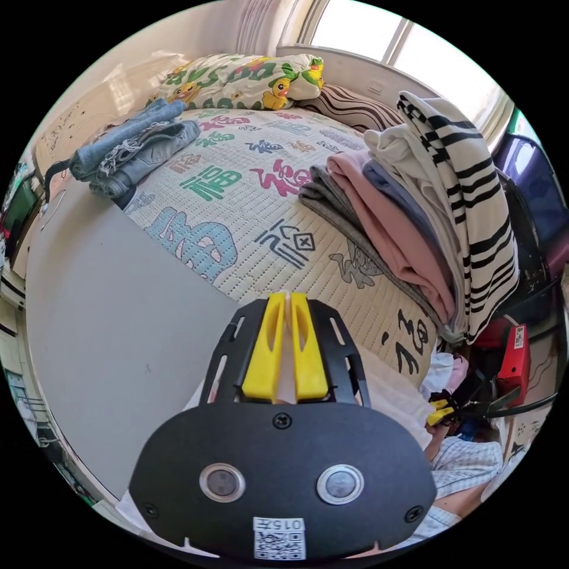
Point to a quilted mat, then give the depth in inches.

[249, 195], 11.9 in

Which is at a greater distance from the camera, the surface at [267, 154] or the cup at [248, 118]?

This photo doesn't show any cup.

